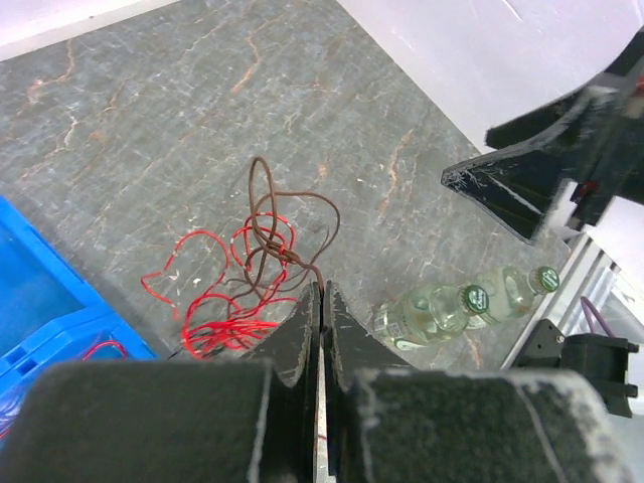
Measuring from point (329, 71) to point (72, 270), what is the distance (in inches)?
18.17

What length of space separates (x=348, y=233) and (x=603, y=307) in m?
0.458

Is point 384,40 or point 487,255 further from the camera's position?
point 384,40

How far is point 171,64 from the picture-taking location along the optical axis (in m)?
0.534

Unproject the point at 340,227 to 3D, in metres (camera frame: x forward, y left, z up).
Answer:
(0.534, -0.017, 0.020)

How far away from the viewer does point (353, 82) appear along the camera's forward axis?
0.635m

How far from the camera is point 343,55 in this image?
0.648 m

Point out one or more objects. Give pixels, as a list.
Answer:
- red cables (231, 327)
- brown cable (264, 216)

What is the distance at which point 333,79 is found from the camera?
0.622m

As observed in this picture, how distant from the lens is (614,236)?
26.26 inches

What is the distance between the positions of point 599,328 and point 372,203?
425 millimetres

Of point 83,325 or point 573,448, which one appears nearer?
point 573,448

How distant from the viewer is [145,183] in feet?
1.528

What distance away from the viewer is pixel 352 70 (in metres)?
0.643

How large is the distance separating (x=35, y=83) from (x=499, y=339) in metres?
0.682

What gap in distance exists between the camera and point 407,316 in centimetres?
41.6

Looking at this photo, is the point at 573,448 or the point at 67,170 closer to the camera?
the point at 573,448

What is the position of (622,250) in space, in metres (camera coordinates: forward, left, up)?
(0.672, -0.506, -0.013)
